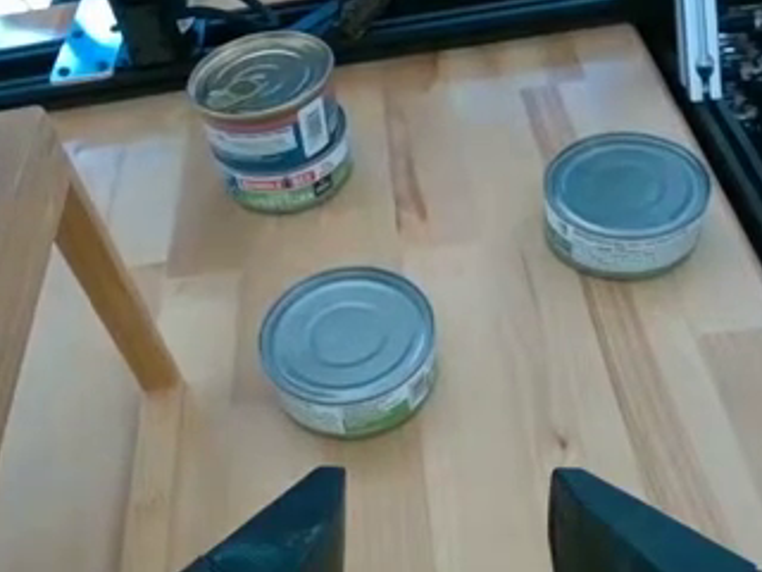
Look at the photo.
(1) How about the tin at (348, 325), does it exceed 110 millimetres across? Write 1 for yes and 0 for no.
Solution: 0
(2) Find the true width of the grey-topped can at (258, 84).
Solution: about 79 millimetres
